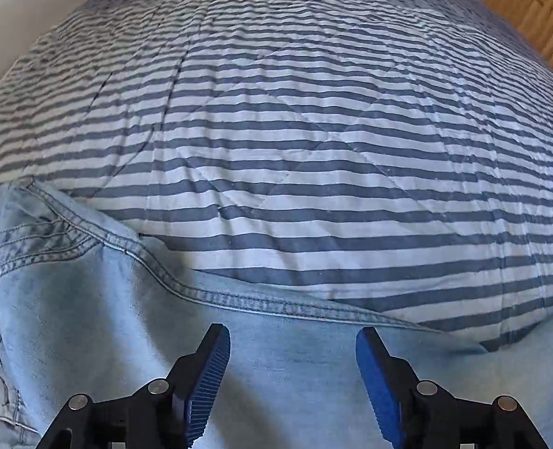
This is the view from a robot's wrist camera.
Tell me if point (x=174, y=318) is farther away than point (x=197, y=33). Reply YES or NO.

NO

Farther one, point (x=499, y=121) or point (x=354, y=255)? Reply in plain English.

That would be point (x=499, y=121).

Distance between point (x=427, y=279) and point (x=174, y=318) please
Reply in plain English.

~0.186 meters

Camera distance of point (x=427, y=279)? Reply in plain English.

That's 0.196 meters.

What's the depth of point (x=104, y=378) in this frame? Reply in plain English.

It's roughly 0.150 meters from the lens.

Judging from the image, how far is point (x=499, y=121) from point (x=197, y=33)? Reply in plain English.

Roughly 0.434 meters.

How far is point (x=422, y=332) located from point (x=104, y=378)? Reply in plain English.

Around 0.226 meters, point to point.

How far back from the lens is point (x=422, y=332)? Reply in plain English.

Point (x=422, y=332) sits about 0.174 meters away.

